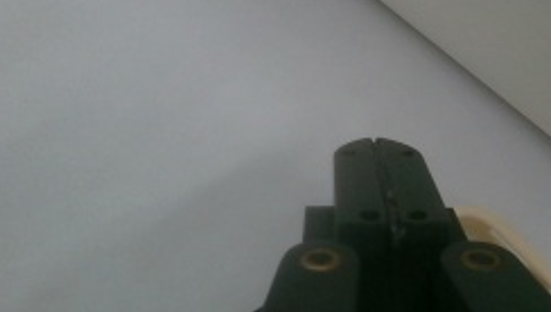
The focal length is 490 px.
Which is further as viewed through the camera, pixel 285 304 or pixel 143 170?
pixel 143 170

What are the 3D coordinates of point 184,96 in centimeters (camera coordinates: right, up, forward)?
(-2.2, 1.5, 12.4)

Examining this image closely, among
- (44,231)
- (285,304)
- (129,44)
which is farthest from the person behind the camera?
(129,44)

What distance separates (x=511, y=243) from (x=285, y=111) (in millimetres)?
63

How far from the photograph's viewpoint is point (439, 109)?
5.29 inches

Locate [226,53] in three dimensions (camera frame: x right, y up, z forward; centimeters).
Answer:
(-1.2, 2.7, 13.1)

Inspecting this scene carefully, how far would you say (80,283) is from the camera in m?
0.102

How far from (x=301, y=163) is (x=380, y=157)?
0.031 m

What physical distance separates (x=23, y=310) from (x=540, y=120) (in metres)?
0.130

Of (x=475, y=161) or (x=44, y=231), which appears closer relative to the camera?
(x=44, y=231)

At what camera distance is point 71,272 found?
4.03 inches

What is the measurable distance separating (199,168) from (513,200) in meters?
0.082

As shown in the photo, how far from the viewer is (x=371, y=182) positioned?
8.5 cm

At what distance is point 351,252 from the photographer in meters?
0.070

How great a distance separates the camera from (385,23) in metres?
0.144

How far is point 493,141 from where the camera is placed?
13.3 cm

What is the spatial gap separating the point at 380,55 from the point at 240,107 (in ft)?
0.147

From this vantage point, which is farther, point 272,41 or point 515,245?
point 272,41

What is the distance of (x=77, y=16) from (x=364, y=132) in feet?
0.258

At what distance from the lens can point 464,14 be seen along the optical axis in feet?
0.394

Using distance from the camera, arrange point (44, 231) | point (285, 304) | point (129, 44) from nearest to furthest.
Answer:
1. point (285, 304)
2. point (44, 231)
3. point (129, 44)

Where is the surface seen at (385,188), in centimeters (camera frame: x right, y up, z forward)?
(1.9, -0.6, 8.3)

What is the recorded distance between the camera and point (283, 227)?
113mm
